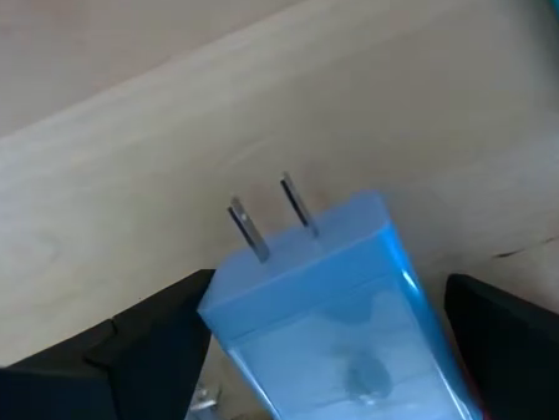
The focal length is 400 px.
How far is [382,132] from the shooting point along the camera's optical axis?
0.091m

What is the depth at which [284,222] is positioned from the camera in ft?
0.332

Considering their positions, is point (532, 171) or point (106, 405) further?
point (532, 171)

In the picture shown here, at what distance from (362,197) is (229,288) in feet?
0.116

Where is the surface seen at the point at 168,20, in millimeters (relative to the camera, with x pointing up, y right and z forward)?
(41, -24, 89)

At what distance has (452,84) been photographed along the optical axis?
0.284ft

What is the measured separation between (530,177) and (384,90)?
4.0 centimetres

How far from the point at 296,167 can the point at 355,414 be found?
5.7 cm

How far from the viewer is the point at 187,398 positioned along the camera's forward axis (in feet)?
0.285

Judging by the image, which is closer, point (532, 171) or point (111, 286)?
point (532, 171)

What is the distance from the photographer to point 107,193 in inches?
4.10

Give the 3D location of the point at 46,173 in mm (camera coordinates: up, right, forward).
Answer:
(9, -59, 104)

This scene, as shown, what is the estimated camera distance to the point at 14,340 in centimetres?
12.4

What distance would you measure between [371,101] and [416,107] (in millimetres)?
10

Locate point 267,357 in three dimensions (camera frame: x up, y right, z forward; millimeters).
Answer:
(-31, -3, 83)

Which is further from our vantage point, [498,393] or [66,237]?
[66,237]

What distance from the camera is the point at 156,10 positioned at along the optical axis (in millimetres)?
89

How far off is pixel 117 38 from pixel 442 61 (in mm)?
72

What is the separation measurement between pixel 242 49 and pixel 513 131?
0.063 m

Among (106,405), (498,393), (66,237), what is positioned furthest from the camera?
(66,237)

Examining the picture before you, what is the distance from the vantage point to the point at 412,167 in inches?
3.67

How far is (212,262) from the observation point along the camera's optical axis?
10.7 cm

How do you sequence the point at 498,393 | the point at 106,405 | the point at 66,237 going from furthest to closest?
the point at 66,237, the point at 498,393, the point at 106,405
